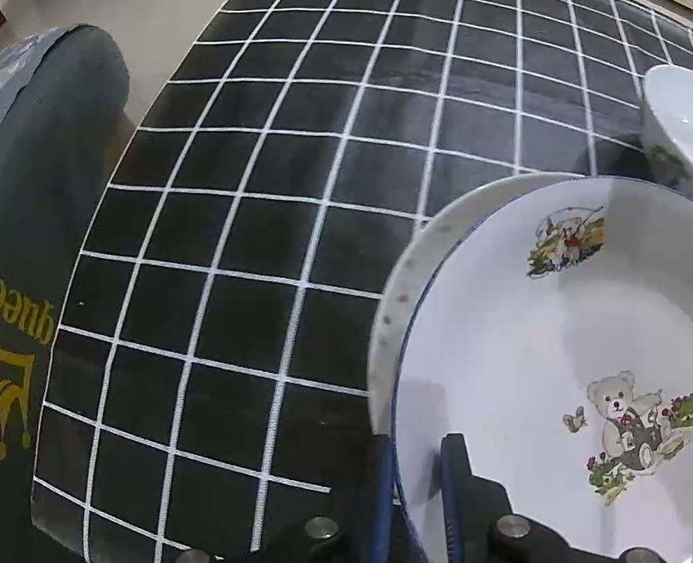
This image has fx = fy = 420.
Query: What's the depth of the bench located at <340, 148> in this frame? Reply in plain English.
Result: The bench located at <340, 148> lies at roughly 237 millimetres from the camera.
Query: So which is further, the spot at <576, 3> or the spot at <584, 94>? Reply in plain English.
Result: From the camera's viewpoint, the farther of the spot at <576, 3> and the spot at <584, 94> is the spot at <576, 3>.
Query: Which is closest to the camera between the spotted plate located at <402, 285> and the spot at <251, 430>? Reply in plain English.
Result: Of the two, the spotted plate located at <402, 285> and the spot at <251, 430>, the one nearest the camera is the spotted plate located at <402, 285>.
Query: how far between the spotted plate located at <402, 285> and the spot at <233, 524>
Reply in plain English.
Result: The estimated distance from the spot at <233, 524> to the spotted plate located at <402, 285> is 136 millimetres.
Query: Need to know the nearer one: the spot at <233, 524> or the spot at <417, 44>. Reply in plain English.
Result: Between the spot at <233, 524> and the spot at <417, 44>, the one closer to the camera is the spot at <233, 524>.
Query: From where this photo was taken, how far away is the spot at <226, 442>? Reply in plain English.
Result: The scene depth at the spot at <226, 442> is 184 millimetres.
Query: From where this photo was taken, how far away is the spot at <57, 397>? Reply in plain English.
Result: Looking through the camera, the spot at <57, 397> is about 199 millimetres away.
